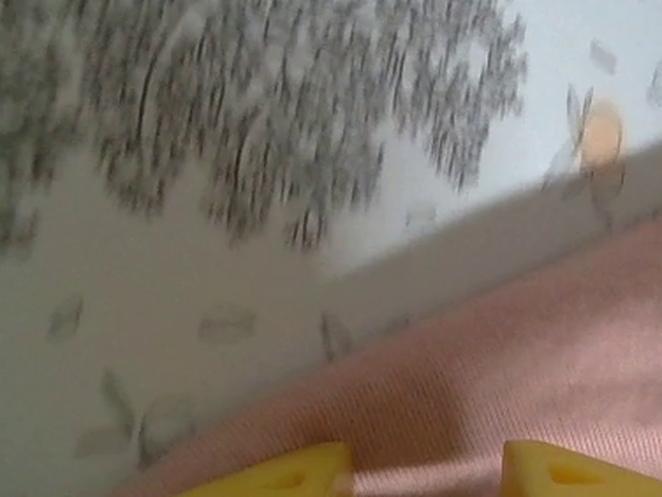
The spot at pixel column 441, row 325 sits 10.5 cm from the camera.
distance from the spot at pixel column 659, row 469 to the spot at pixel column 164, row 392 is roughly 9.3 cm
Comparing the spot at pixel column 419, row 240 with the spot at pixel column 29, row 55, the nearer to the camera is the spot at pixel column 29, row 55.
